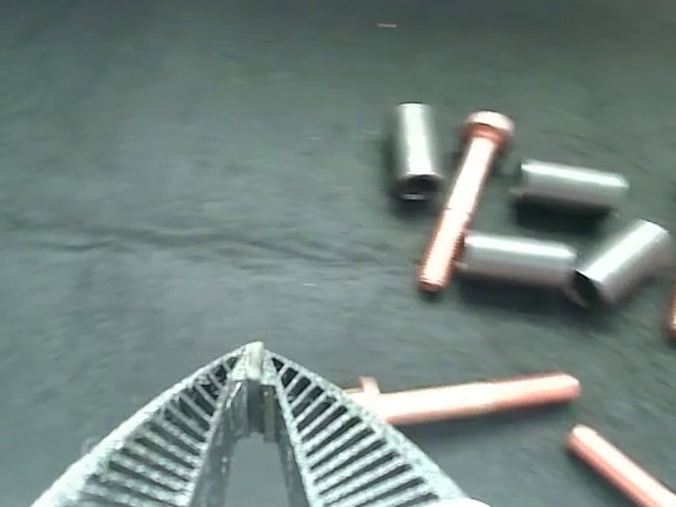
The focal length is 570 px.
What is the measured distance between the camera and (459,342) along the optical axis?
7.48 inches

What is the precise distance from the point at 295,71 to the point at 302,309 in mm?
108

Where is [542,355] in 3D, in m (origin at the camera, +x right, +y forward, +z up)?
(0.067, 0.191, -0.033)

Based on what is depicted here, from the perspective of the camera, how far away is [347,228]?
8.12 inches

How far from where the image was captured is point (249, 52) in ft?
0.800

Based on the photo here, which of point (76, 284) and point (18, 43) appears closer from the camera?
point (76, 284)

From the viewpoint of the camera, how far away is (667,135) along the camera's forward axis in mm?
243

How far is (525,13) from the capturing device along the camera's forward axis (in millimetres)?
271

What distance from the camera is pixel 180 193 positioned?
0.679ft

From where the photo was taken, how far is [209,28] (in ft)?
0.816

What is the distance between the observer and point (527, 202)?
0.705 ft

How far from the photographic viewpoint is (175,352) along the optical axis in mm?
178

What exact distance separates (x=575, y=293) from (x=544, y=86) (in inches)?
3.88

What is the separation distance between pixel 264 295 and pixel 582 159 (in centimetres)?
13.7

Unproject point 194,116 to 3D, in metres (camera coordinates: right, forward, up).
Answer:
(-0.057, 0.225, 0.054)

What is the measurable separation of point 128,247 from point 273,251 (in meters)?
0.050

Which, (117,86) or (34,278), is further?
(117,86)

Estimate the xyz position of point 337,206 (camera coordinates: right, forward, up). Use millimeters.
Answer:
(0, 211, 17)

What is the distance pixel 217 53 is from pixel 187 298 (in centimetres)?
11.3

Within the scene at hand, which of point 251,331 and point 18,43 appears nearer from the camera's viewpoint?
point 251,331

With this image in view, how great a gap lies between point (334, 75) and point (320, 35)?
0.077 feet
